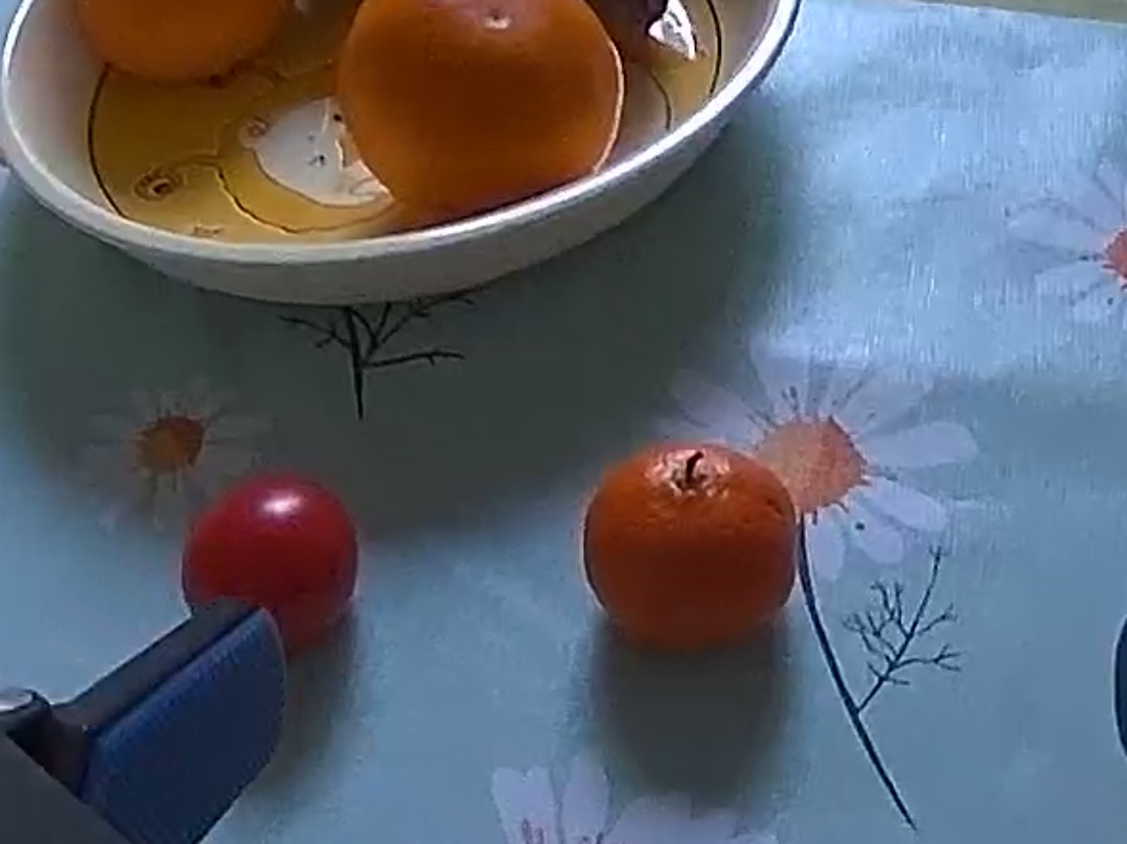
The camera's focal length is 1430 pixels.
Input: Quick check: is the small mandarin narrow enough for fingers that open to 2 inches? Yes or no?
Output: yes
Input: To drag the red tomato @ (272, 550) across to the cream bowl @ (728, 100), does it go up or down in the image?
Output: up
Input: Can you tell me if the red tomato @ (272, 550) is right or left of the cream bowl @ (728, 100) in this shot?
Output: left
Input: vertically in the picture, does the cream bowl @ (728, 100) go down or up to reach the small mandarin?
Output: down
Input: Getting the red tomato @ (272, 550) to the small mandarin means moving it which way on screen, right or left?
Output: right
